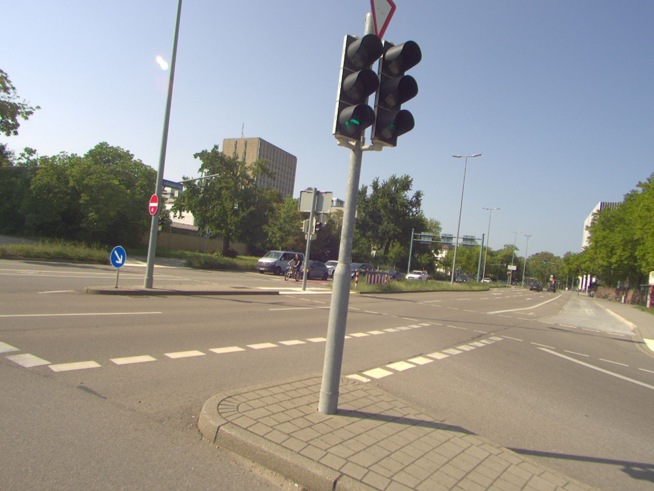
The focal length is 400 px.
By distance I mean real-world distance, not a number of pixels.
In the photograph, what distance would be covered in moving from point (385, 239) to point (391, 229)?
5.14 meters

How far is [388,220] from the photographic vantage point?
257 ft

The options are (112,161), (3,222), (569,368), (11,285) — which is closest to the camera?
(569,368)

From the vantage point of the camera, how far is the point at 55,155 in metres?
28.6

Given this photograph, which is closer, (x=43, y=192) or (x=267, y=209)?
(x=43, y=192)

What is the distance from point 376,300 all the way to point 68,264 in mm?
16001

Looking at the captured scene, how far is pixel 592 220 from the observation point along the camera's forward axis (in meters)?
59.1

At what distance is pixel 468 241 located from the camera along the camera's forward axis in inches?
2484

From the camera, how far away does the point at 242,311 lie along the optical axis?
9916mm

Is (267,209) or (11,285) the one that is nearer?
(11,285)

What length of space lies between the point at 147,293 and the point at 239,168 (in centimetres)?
3825

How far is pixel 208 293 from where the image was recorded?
12.7m

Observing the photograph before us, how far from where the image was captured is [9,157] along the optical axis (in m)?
19.7

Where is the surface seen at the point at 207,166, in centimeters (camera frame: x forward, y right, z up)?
(4161, -1239, 784)

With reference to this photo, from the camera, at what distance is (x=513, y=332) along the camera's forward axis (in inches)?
460

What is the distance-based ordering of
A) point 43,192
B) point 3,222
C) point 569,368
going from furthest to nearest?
1. point 3,222
2. point 43,192
3. point 569,368

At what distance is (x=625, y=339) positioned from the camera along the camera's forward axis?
1302 centimetres

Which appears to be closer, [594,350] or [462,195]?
[594,350]

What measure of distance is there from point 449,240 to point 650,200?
2563 cm

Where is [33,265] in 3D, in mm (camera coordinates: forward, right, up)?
(17785, -13319, -861)

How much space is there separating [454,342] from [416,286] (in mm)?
18378

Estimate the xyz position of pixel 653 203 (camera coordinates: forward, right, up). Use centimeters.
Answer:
(4779, 3738, 459)

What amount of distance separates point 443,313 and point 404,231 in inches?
2568
